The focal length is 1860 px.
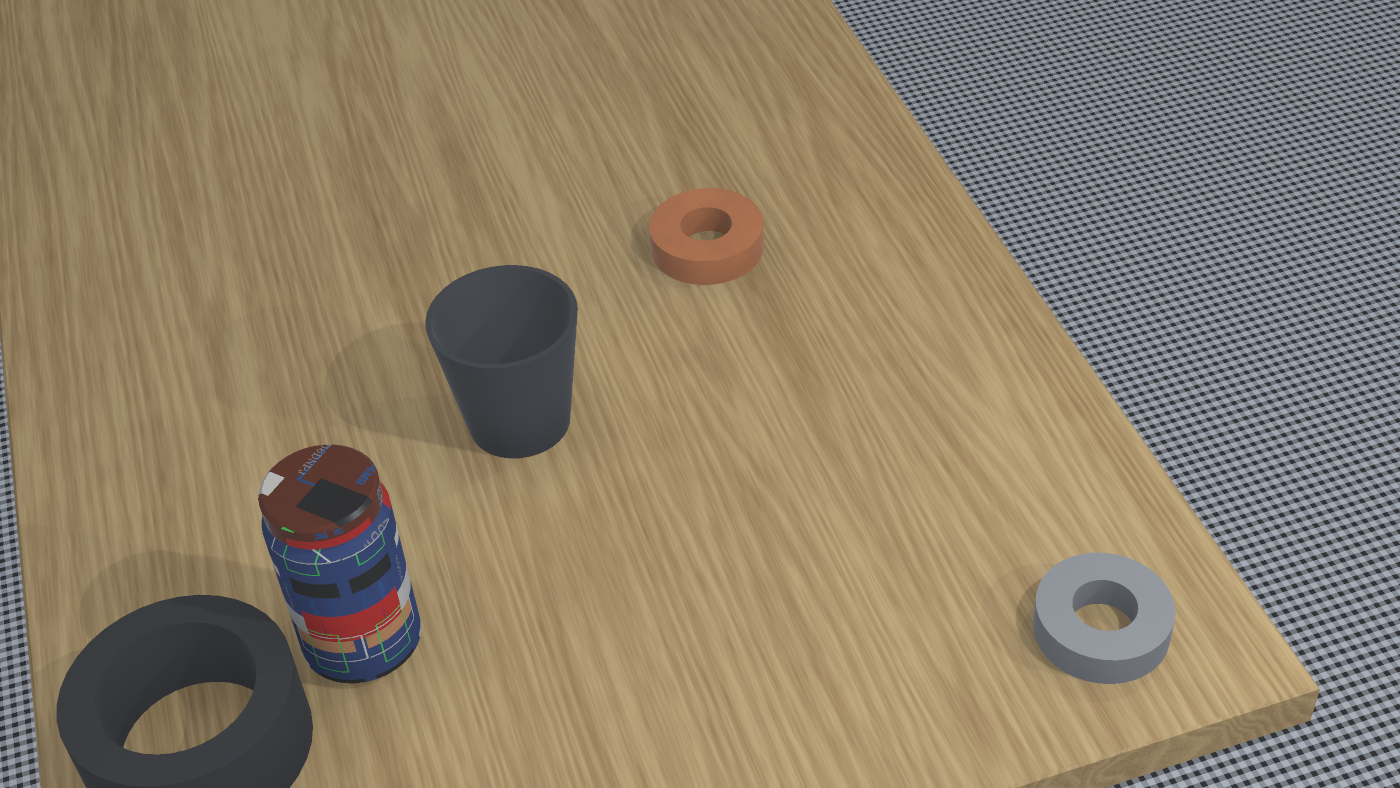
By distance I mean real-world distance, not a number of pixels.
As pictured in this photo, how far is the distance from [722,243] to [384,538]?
0.340 metres

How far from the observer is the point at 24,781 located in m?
1.962

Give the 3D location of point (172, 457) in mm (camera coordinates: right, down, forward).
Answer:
(-298, 36, 1048)

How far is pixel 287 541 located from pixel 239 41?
0.604 metres

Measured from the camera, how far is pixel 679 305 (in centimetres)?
111.6

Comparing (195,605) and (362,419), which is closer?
(195,605)

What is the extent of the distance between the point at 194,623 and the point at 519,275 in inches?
10.26

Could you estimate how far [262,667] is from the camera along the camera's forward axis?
0.878 m

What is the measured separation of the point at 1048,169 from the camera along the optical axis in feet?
8.539

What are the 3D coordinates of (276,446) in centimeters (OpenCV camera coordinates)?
(-24.0, 3.0, 104.9)

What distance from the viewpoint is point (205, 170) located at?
1236 millimetres

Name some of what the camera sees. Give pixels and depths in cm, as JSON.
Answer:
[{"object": "jar", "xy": [340, 563], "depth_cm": 85.9}]

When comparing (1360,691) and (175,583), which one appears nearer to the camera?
(175,583)

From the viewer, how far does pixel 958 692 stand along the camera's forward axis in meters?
0.906

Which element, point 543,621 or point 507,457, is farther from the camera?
point 507,457

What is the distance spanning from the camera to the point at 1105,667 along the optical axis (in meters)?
0.896

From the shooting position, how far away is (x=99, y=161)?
1249 mm

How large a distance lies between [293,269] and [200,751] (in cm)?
39.5
